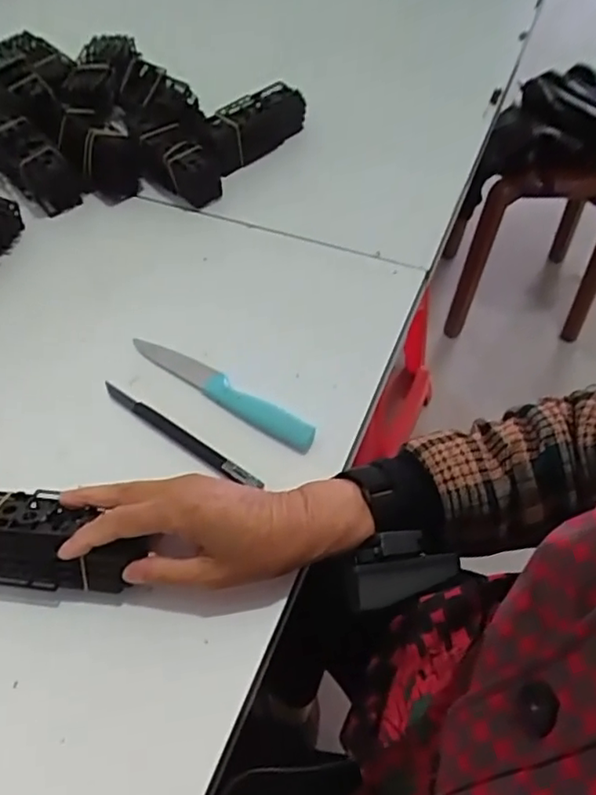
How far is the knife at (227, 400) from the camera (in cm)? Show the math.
Edges: (133, 340), (312, 443)
Physical size parallel to the image plane ~ 16.5 cm
Size in pixels = sqrt((312 - 133)**2 + (443 - 340)**2) = 207 px
Focal length ~ 630 px
Distance = focal length * physical size / size in pixels = 630 * 16.5 / 207 = 50.2 cm
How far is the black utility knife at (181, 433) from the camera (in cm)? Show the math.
Edges: (106, 385), (260, 488)
Physical size parallel to the image plane ~ 14.3 cm
Size in pixels = sqrt((260 - 106)**2 + (488 - 385)**2) = 185 px
Distance = focal length * physical size / size in pixels = 630 * 14.3 / 185 = 48.7 cm
